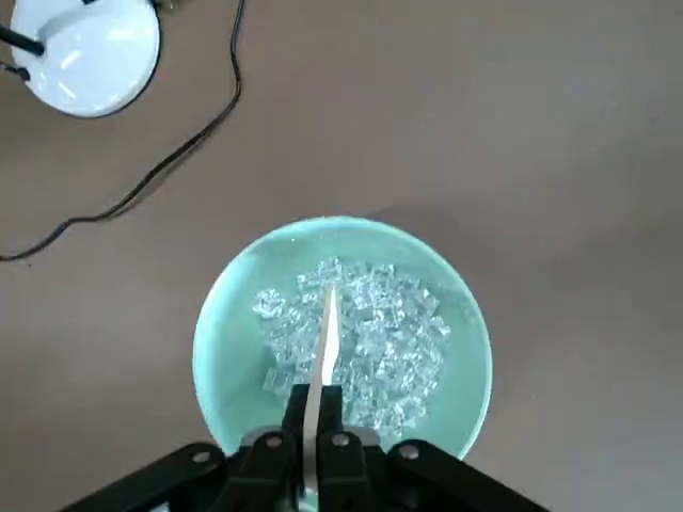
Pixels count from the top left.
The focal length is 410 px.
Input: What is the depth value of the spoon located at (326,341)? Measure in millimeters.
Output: Close to 185 millimeters.
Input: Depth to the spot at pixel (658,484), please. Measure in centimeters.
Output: 34.5 centimeters, roughly.
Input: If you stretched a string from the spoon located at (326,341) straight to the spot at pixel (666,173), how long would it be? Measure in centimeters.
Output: It's about 32.7 centimeters.
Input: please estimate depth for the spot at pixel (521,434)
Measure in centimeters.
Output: Depth: 35.5 centimeters.
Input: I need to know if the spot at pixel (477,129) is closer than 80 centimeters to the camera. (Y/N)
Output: Y
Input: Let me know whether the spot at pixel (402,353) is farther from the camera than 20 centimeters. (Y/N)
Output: Y
